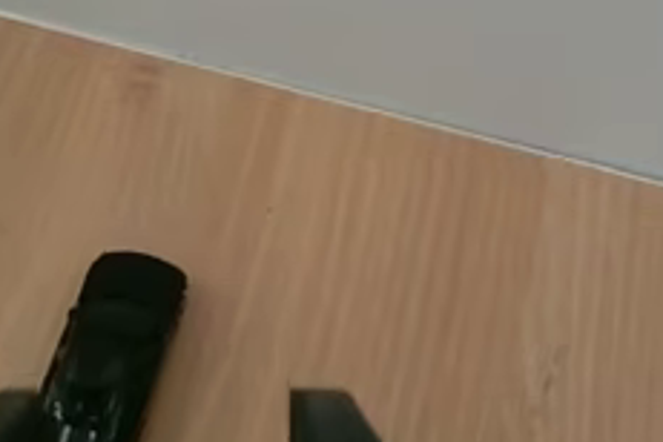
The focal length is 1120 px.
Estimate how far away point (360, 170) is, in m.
0.34
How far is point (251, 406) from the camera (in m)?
0.30
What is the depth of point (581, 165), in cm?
34.5
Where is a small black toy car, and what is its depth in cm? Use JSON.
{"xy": [121, 325], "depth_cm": 29.0}
